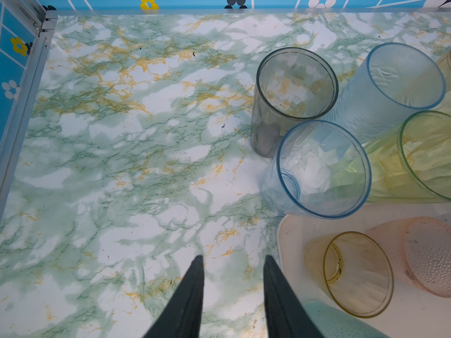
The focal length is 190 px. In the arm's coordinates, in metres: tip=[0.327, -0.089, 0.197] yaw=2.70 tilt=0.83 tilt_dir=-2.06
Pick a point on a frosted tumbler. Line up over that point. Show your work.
Frosted tumbler: at (394, 79)
Spot straight below the gripper: (223, 245)
Error right in the image ≈ 0.209 m
Error up in the image ≈ 0.181 m
Image right, in the arm's axes = (cos(yaw), sin(yaw)) = (cos(2.70), sin(2.70)) = (-0.904, 0.427)
Image up, in the arm's axes = (-sin(yaw), cos(yaw)) = (-0.427, -0.904)
Move = error right * image right + error up * image up = 0.209 * (-0.904, 0.427) + 0.181 * (-0.427, -0.904) = (-0.266, -0.074) m
Goal = tip + move = (0.327, -0.089) + (-0.266, -0.074) = (0.061, -0.163) m
Distance to move = sqrt((-0.266)^2 + (-0.074)^2) = 0.276 m
Lined up before moving (within 0.02 m)? 0.276 >= 0.02, so no
